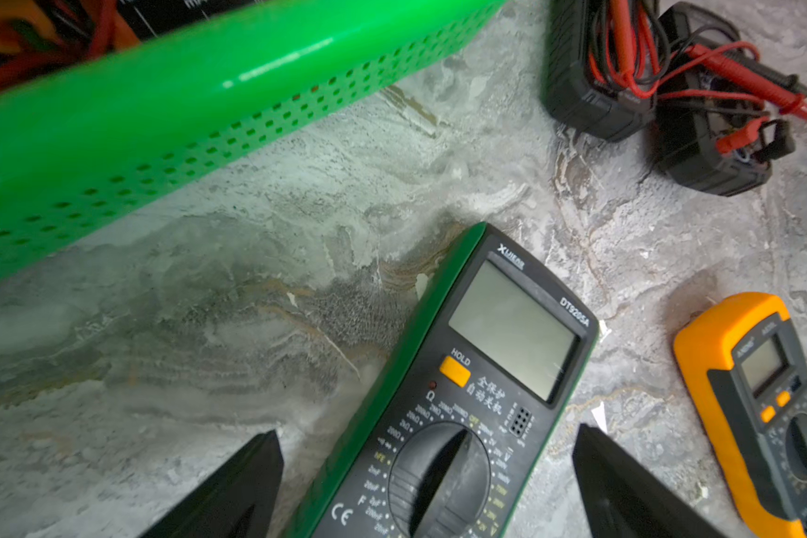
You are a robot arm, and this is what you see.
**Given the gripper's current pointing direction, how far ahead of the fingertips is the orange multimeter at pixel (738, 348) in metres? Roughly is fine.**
0.08 m

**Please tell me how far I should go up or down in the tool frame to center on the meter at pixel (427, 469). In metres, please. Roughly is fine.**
down 0.04 m

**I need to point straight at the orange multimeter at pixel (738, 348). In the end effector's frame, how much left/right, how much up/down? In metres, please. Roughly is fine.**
right 0.18 m, down 0.03 m

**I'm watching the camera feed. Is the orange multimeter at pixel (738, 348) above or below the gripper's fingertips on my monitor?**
above

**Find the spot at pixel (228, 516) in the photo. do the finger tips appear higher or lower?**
higher

